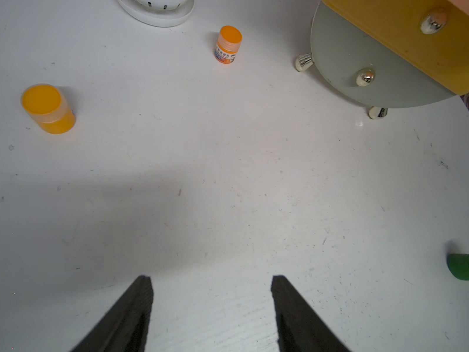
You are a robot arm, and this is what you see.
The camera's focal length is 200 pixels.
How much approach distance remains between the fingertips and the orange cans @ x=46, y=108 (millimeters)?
124 mm along the approach axis.
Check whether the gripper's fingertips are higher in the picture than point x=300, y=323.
Yes.
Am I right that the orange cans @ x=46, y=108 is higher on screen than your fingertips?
Yes.
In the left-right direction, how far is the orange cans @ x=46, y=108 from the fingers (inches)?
6.0 in left.
